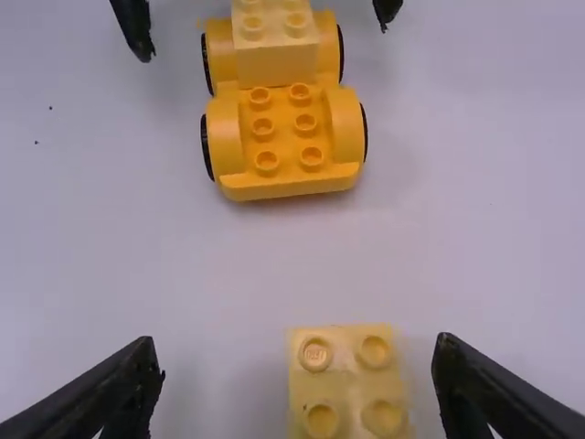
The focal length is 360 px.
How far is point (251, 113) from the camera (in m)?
0.139
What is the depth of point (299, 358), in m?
0.096
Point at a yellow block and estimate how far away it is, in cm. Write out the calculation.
Pixel: (283, 141)
Endpoints: (209, 148), (364, 131)
Apparent size = √((364 - 209)² + (148 - 131)²) = 156 px
True size ≈ 5.5 cm
Distance from the camera = focal length · true size / apparent size = 360 · 5.5 / 156 = 12.7 cm
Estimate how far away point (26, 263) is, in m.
0.135
